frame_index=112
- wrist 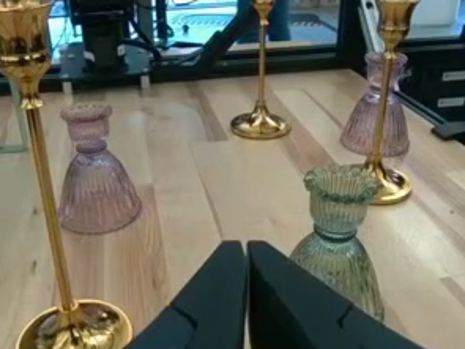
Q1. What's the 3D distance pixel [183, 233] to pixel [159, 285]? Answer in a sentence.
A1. I get 6.5 cm.

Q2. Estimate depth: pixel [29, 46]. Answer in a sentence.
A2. It's roughly 20.8 cm from the lens.

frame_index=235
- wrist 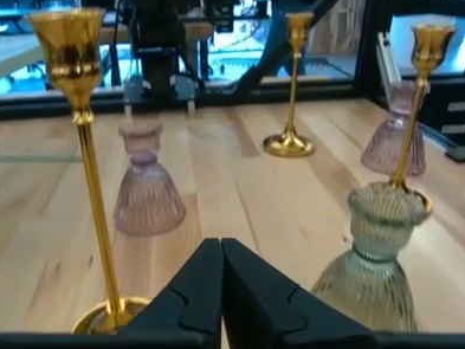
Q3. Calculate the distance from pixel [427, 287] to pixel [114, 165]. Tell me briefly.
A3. Somewhere around 36.0 cm.

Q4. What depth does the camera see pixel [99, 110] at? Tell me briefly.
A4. 67.0 cm or so.

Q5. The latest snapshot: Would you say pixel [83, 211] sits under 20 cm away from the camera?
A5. no

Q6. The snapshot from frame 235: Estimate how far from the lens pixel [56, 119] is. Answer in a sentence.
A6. It's about 64.2 cm away.

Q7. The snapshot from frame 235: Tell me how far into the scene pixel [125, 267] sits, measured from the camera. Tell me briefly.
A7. 30.2 cm from the camera.

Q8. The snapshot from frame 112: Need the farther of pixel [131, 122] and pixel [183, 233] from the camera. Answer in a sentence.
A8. I think pixel [131, 122].

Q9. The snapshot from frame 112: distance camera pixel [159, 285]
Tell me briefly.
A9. 34.6 cm, roughly.

